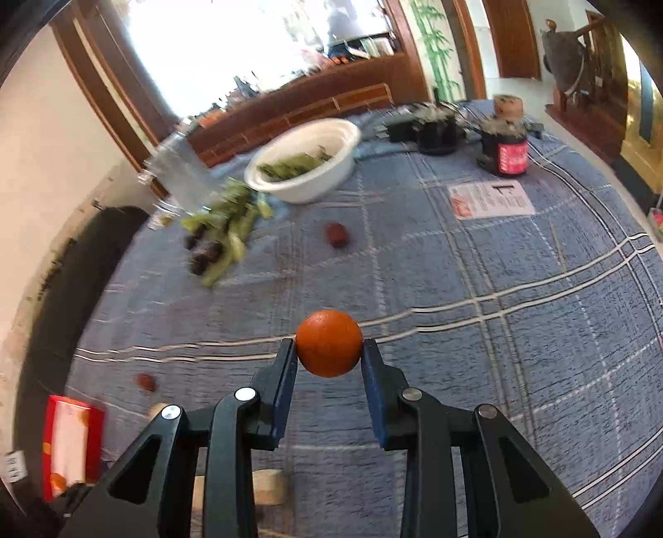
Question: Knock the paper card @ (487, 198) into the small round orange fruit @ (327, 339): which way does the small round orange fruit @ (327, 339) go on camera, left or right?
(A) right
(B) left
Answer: (B)

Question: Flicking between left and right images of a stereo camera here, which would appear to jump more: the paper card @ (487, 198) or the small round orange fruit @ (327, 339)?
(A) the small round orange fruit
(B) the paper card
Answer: (A)

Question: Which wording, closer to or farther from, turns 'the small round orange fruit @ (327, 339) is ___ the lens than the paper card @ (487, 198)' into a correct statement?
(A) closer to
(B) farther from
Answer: (A)

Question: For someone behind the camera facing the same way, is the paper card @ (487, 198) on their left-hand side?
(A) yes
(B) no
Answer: (B)

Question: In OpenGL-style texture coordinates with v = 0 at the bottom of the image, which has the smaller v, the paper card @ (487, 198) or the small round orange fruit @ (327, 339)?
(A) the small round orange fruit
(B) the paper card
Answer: (A)

